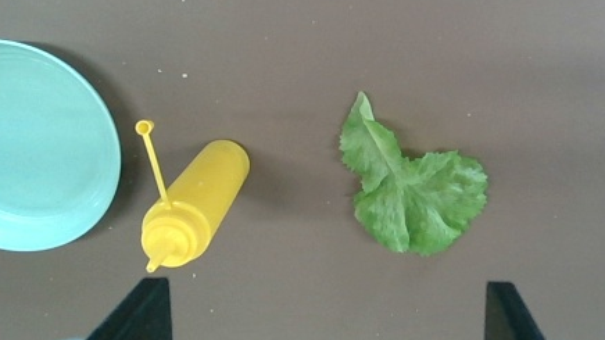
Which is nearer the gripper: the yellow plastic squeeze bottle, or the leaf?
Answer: yellow plastic squeeze bottle
